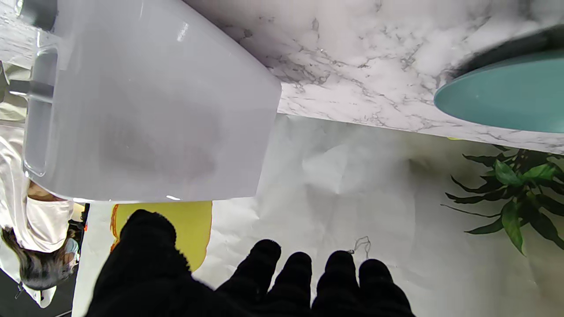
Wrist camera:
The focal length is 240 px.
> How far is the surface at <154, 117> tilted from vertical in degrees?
3°.
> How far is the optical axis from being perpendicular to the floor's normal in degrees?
1°.
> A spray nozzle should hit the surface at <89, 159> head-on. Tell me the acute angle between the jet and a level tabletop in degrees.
2°.
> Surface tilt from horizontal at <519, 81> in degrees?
1°.
